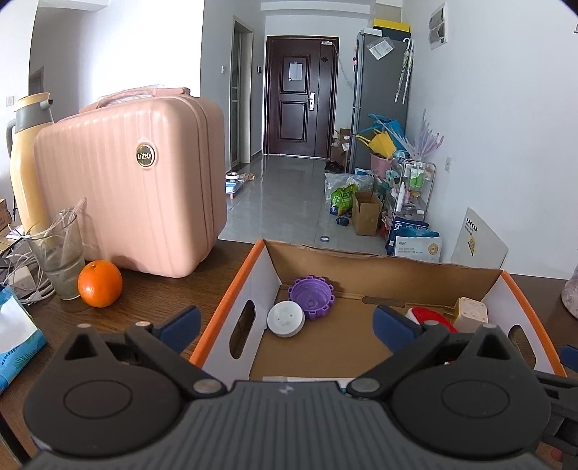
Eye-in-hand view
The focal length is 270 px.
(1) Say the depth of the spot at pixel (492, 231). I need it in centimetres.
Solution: About 92.6 centimetres.
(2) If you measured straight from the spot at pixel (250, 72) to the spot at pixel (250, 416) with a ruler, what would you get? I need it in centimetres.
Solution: About 412.2 centimetres.
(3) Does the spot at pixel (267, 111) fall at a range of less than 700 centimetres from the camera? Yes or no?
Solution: Yes.
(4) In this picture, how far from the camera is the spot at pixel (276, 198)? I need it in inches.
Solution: About 110.0 inches.
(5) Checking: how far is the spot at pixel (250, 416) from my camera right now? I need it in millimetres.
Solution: About 48 millimetres.
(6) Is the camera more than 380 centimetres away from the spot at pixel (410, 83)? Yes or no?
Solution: No.
